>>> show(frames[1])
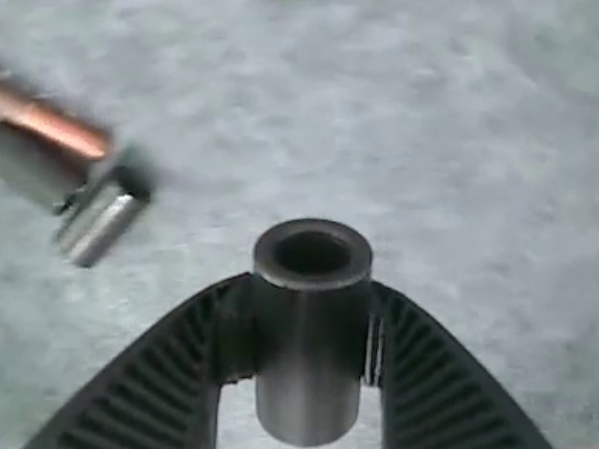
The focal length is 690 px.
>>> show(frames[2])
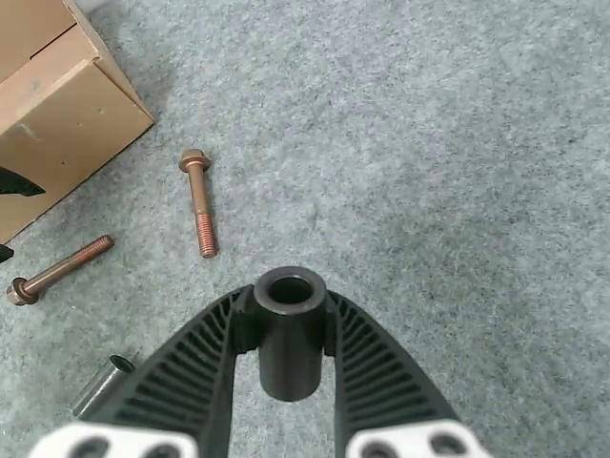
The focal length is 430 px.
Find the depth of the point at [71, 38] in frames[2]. 40.7 cm
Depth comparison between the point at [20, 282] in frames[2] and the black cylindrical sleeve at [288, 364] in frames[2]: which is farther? the point at [20, 282] in frames[2]
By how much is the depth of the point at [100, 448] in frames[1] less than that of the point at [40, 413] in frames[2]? 17.2 cm
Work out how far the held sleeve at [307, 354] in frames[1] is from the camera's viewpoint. 11.4 cm
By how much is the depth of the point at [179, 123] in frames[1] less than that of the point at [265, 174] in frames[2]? 4.2 cm
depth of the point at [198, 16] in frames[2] 36.9 cm
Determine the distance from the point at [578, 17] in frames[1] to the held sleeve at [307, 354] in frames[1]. 15.1 cm
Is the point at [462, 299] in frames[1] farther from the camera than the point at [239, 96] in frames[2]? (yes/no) no
